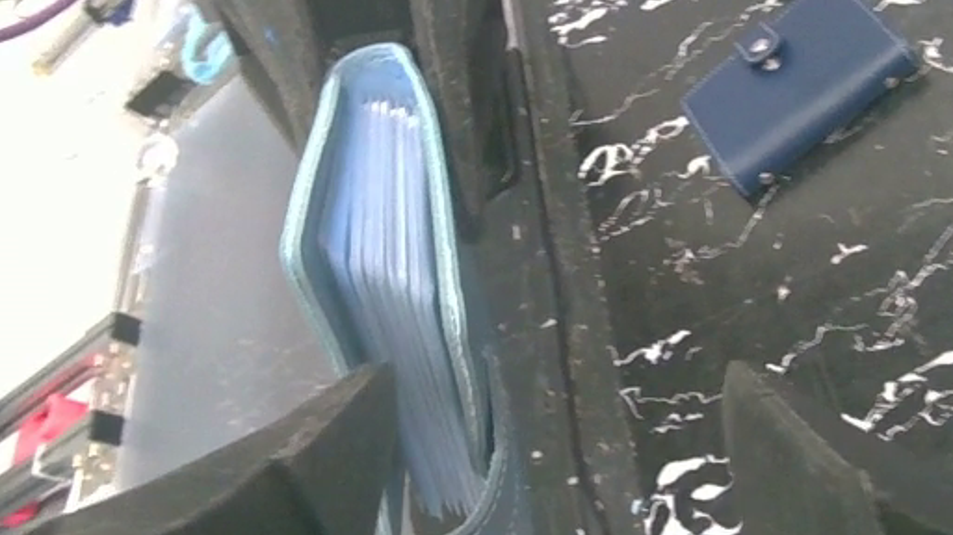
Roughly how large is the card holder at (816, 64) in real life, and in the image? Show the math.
Physical size ≈ 10.0 cm
Opposite edges: (708, 145), (877, 17)
Size in the image = √((877 − 708)² + (145 − 17)²) = 212 px
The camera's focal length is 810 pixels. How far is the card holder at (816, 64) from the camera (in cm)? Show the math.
Depth = focal length × physical size / size in the image = 810 × 10.0 / 212 = 38.2 cm
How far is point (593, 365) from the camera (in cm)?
43.9
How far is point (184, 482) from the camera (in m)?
0.088
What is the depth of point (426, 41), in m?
0.166
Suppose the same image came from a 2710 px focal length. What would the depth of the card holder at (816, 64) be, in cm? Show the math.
Depth = focal length × physical size / size in the image = 2710 × 10.0 / 212 = 127.8 cm
